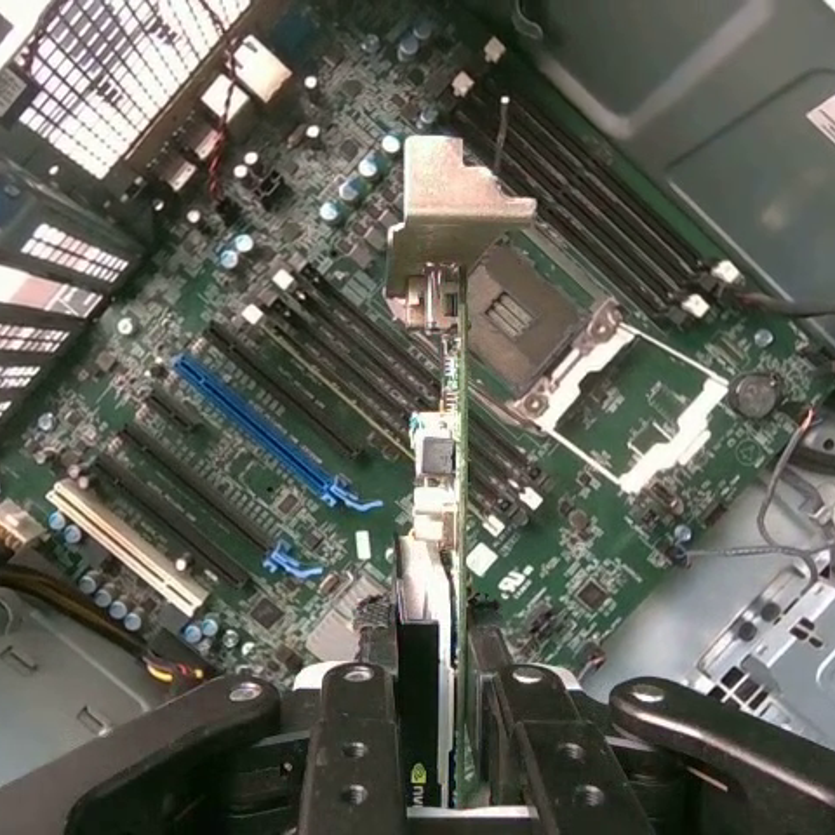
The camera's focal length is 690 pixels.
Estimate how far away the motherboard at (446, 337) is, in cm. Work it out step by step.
True span ≈ 30.7 cm
Endpoints: (197, 653), (604, 139)
Span in the image = sqrt((604 - 197)^2 + (653 - 139)^2) = 656 px
Distance = focal length * true span / span in the image = 690 * 30.7 / 656 = 32.3 cm
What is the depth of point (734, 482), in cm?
33.2
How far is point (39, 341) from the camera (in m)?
0.28
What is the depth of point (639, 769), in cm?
9.7
